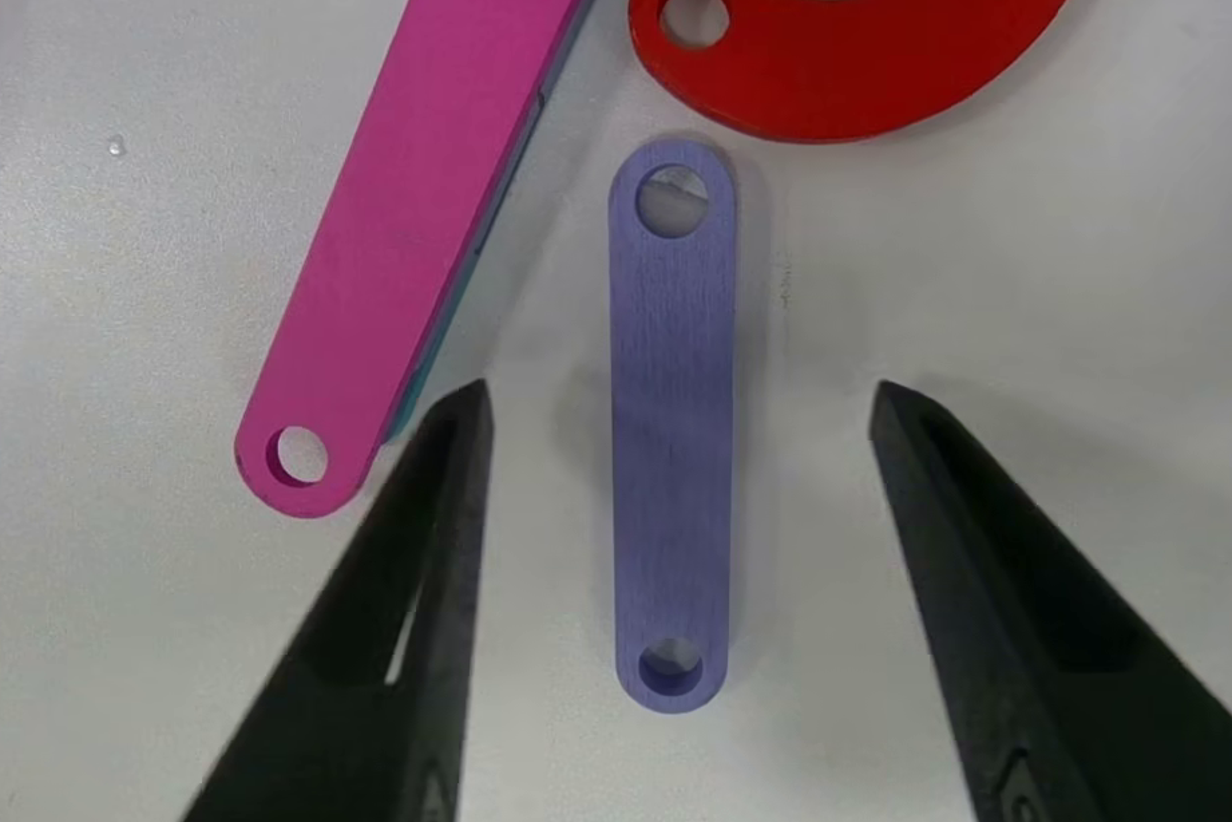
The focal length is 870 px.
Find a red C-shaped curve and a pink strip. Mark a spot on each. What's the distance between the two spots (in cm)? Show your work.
Red C-shaped curve: at (823, 71), depth ≈ 11.6 cm
Pink strip: at (484, 24), depth ≈ 11.5 cm
Gap in the image plane ≈ 4.6 cm
Depth gap = 11.6 - 11.5 = 0.1 cm
Distance = √(gap in the image plane² + depth gap²) = √(4.6² + 0.1²) = 4.6 cm
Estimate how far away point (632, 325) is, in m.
0.129
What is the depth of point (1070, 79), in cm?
12.0
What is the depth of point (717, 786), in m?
0.150
